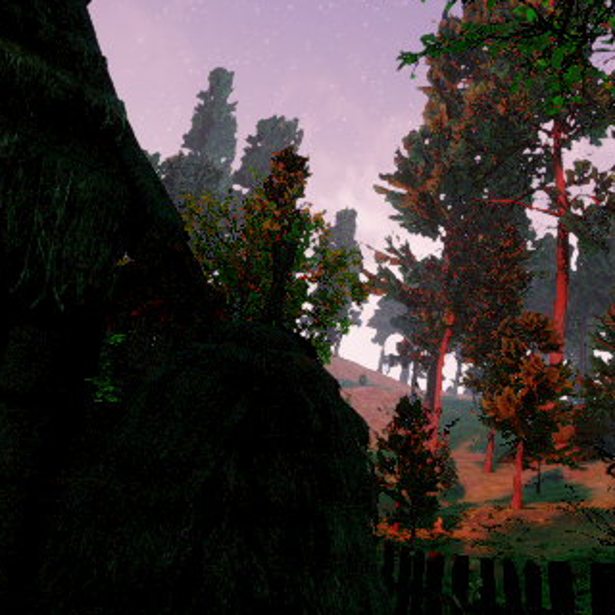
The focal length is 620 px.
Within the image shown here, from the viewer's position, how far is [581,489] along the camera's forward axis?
43365 mm

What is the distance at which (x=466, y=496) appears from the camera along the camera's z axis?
52134mm

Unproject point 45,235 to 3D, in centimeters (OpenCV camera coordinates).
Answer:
(-123, -33, 283)

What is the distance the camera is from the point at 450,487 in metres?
54.6

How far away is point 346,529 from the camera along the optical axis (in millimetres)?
4953

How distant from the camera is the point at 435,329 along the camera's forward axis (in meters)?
68.3

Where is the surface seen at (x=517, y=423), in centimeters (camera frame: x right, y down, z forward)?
(1150, 643, 3421)

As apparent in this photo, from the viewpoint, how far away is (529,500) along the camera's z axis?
3933cm

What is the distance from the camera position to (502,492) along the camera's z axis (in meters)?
51.6

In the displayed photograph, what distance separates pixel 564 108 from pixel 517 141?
27.6 ft

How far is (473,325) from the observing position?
63380mm

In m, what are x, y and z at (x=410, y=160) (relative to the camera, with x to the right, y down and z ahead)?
(12.74, -18.37, 78.01)

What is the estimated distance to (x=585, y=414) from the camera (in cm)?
5615
